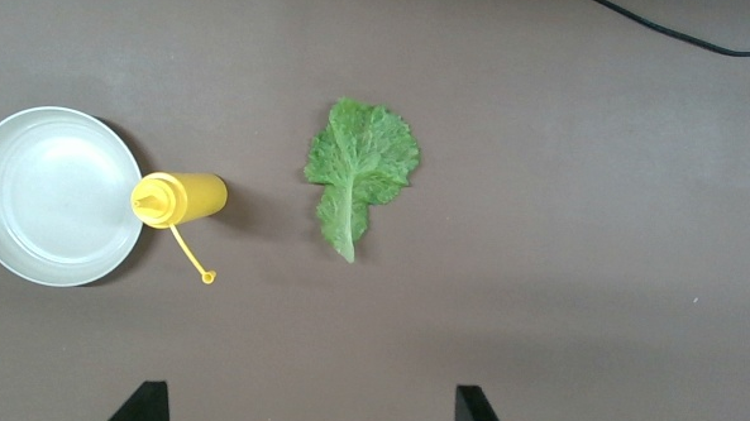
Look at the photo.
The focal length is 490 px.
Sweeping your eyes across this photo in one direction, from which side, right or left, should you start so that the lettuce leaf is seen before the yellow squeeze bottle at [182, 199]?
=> Right.
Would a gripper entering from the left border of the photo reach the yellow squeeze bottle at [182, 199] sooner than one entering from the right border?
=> Yes.
